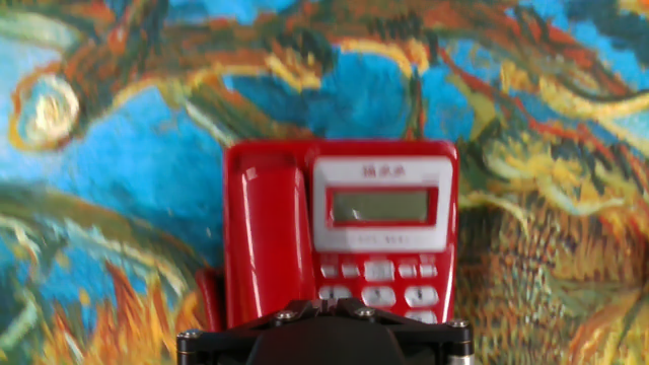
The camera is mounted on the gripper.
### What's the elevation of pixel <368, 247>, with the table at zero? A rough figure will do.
roughly 51 mm

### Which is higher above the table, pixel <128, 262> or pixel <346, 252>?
pixel <346, 252>

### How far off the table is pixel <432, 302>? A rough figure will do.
roughly 41 mm

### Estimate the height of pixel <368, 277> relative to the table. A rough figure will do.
roughly 46 mm

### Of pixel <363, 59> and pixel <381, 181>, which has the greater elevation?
pixel <381, 181>

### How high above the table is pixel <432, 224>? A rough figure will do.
roughly 54 mm

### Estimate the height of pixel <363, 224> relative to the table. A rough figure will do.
roughly 54 mm

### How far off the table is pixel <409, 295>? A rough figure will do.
roughly 43 mm

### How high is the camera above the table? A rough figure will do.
roughly 367 mm

